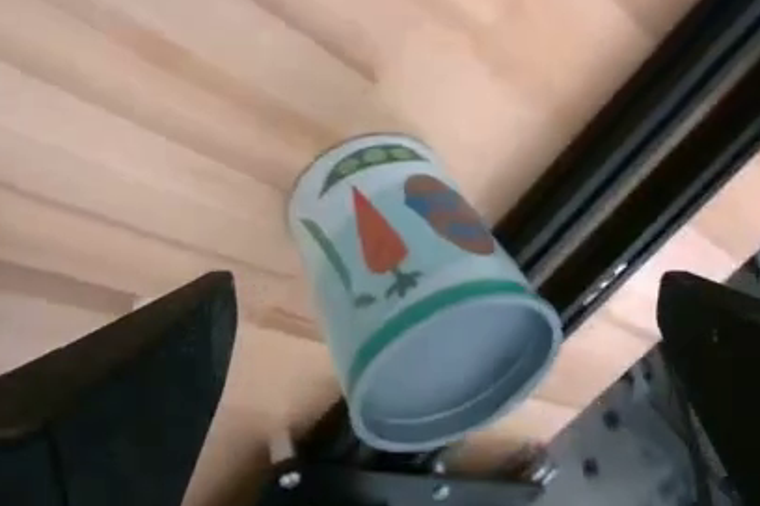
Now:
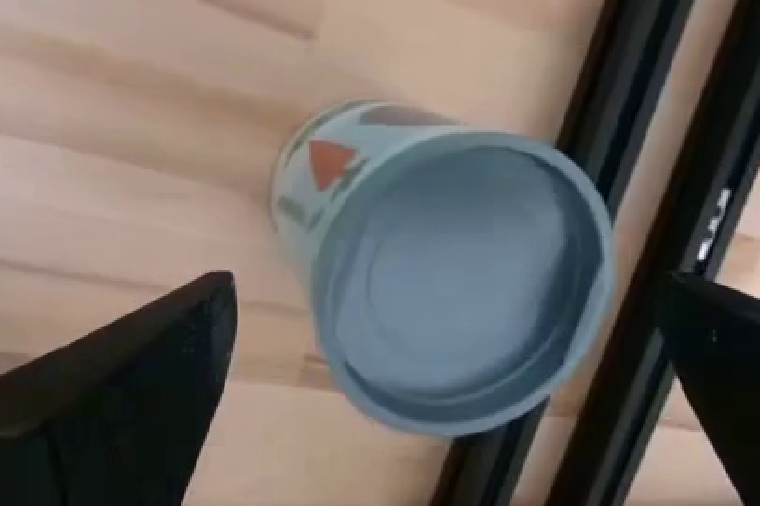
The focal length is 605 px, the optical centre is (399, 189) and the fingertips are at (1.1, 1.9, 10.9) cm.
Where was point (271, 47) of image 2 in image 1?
[338, 78]
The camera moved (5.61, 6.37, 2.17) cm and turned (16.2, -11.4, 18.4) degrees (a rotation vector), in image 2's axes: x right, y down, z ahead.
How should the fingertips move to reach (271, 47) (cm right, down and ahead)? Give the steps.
Same point in image 1: (338, 78)
Lens distortion: small
Corrected for the turn = (338, 78) rotated by (-16.2, 11.4, -18.4) degrees = (453, 254)
Shift in y = 254 - 47 = 207 px
Pixels from centre = 254 - 189 = 65 px
Depth = (focal length * move down - pixels from centre * move ahead) / shift = (605 * 6.37 - 65 * 2.17) / 207 = (3853.85 - 141.05) / 207 = 3712.8 / 207 = 17.9 cm
Right of the camera = (x - centre x) * depth / focal length = (271 - 399) * 17.9 / 605 = -3.8 cm
Down from the camera = (y - centre y) * depth / focal length = (47 - 189) * 17.9 / 605 = -4.2 cm
From the fingertips = (right, down, depth) - fingertips = (-3.8, -4.2, 17.9) - (1.1, 1.9, 10.9) = (-4.9, -6.1, 7.0) cm
Is that point where the fingertips would close? no
